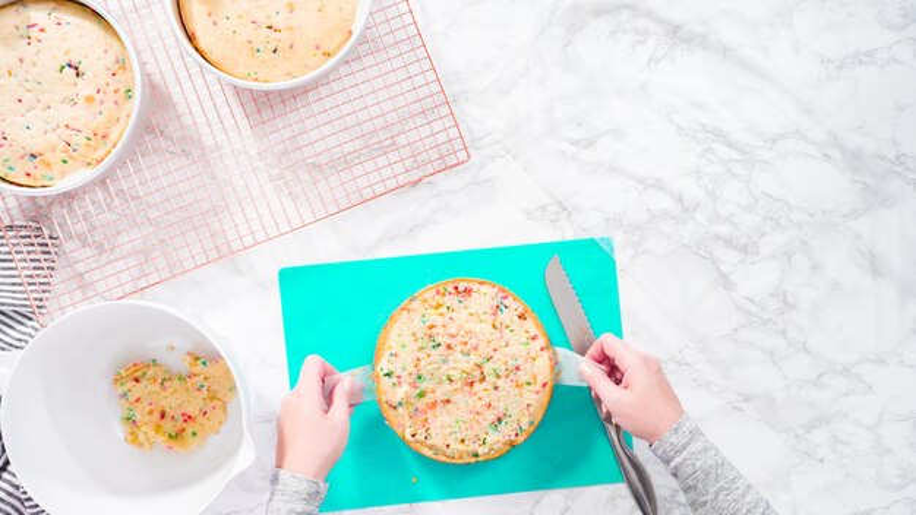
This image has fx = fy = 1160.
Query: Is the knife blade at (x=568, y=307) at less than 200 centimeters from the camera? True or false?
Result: True.
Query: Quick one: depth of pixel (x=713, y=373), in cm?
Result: 113.2 centimeters.
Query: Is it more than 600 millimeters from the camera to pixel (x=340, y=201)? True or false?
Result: True.
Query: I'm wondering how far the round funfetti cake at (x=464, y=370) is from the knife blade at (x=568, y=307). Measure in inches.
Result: 5.5 inches.
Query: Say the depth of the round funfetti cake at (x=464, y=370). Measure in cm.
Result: 101.8 centimeters.
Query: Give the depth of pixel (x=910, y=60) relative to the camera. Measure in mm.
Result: 1150 millimeters.
